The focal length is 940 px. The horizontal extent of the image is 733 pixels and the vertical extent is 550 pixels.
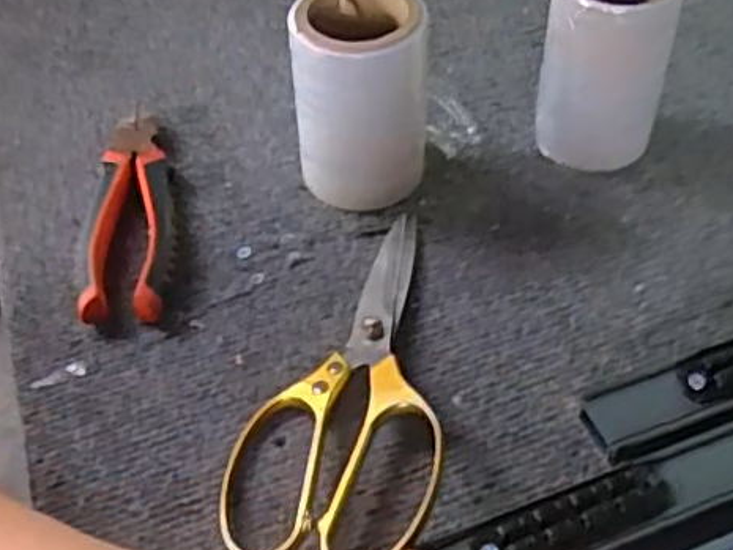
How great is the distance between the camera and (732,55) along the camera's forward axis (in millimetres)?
569

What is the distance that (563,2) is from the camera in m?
0.440

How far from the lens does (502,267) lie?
18.25 inches

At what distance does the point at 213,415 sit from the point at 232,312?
56 mm

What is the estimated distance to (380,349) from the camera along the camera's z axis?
41.8 cm

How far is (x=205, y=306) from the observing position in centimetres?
45.0

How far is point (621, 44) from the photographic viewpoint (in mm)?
447

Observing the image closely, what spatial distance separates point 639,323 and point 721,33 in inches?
9.63

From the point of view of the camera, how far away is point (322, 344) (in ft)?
1.421

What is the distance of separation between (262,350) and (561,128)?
201 millimetres

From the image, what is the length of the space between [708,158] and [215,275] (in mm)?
271

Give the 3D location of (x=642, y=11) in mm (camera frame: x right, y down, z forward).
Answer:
(128, -123, 429)

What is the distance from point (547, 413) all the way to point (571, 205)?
0.126 meters

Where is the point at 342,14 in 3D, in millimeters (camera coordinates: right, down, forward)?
(-12, -128, 448)

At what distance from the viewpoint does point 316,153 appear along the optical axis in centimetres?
47.9

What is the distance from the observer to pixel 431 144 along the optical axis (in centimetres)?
50.7

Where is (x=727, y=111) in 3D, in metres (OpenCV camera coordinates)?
(0.206, -0.095, 0.534)
